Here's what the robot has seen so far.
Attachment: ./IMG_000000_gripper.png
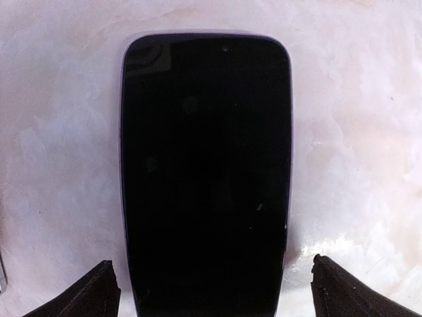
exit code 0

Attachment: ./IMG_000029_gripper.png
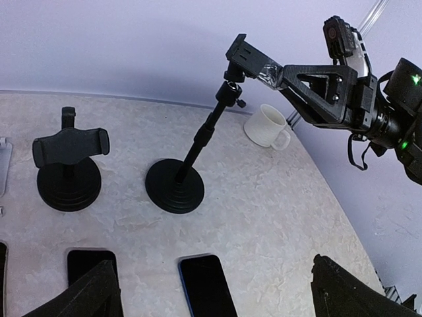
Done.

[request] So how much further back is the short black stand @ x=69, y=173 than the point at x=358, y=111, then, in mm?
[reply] About 107 millimeters further away.
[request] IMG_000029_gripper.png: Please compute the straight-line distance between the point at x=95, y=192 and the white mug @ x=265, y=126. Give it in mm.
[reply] It's about 452 millimeters.
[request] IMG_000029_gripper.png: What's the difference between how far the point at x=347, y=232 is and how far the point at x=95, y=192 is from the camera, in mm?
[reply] 239 millimeters behind.
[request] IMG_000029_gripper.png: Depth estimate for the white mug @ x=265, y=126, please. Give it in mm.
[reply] Close to 613 millimeters.
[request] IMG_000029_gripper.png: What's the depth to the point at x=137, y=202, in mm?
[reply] The depth is 374 millimeters.
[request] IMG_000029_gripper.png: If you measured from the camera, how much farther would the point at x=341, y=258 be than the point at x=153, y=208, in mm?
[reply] Approximately 116 millimeters.
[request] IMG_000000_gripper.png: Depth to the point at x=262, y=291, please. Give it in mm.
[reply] 103 millimeters.
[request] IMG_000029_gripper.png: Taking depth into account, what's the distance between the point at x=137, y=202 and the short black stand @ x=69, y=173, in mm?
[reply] I get 124 millimeters.
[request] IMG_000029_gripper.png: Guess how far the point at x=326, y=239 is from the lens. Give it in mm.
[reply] Around 518 millimeters.
